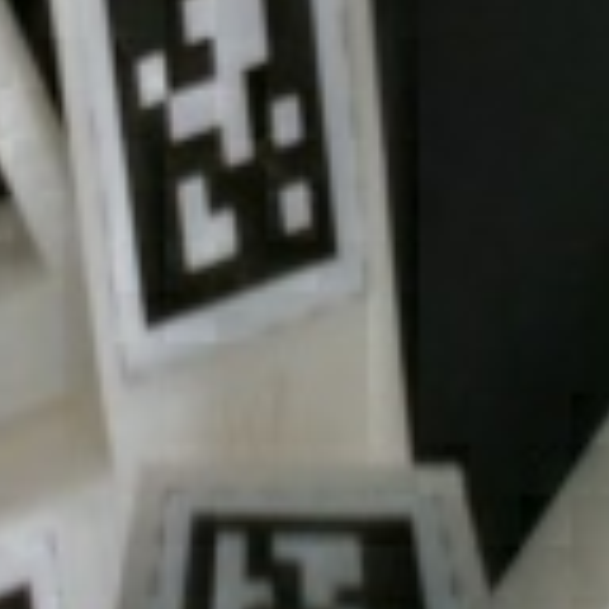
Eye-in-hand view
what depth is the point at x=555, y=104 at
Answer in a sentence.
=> The camera sees the point at x=555, y=104 at a depth of 21.4 cm.
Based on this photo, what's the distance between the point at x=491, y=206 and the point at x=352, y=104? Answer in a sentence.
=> The segment joining the point at x=491, y=206 and the point at x=352, y=104 has a length of 11.5 cm.
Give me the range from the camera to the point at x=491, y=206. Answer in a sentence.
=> Seen from the camera, the point at x=491, y=206 lies at a depth of 21.6 cm.
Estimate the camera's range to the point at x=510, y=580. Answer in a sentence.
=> The z-distance from the camera to the point at x=510, y=580 is 22.8 cm.
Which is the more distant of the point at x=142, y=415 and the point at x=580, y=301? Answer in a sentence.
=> Depth comparison of the point at x=142, y=415 and the point at x=580, y=301: the farther is the point at x=580, y=301.
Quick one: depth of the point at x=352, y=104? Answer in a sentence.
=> Along the camera's viewing axis, the point at x=352, y=104 is 10.6 cm out.
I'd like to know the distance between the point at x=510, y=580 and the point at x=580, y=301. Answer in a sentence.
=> A straight line from the point at x=510, y=580 to the point at x=580, y=301 would be 3.8 cm long.
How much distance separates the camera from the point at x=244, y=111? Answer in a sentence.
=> From the viewpoint of this photo, the point at x=244, y=111 is 10.5 cm away.
